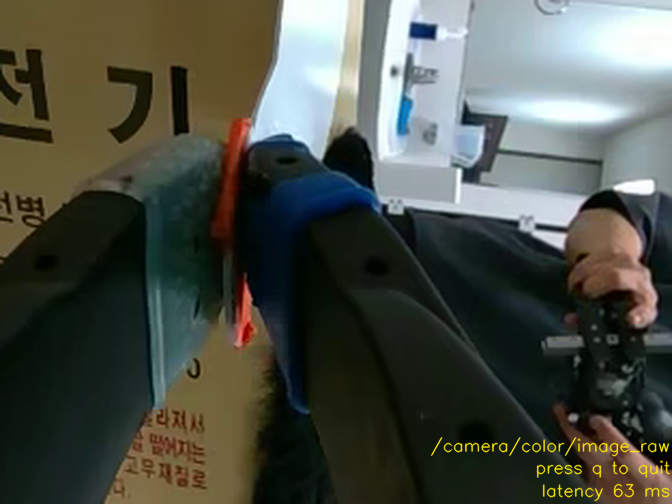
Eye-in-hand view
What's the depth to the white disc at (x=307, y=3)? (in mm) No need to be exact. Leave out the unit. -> 147
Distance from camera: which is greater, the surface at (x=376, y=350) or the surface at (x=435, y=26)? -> surface at (x=435, y=26)
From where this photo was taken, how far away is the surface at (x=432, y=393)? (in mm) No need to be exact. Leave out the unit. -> 69
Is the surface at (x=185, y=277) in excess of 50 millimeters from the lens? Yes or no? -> Yes
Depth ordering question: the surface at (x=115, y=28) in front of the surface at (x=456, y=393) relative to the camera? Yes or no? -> No
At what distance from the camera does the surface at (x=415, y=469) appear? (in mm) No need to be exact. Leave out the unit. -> 64
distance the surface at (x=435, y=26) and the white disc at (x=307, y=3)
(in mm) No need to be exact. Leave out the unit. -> 2450
